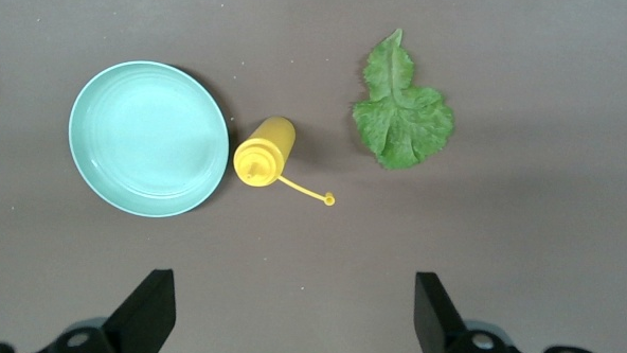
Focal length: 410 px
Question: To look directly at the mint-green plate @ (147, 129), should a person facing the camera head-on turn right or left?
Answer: Right

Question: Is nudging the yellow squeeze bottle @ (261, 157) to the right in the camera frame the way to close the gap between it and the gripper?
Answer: Yes

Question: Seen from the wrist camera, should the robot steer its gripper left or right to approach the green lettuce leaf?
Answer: Right

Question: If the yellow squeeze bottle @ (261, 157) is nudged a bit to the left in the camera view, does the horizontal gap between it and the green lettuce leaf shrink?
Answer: No

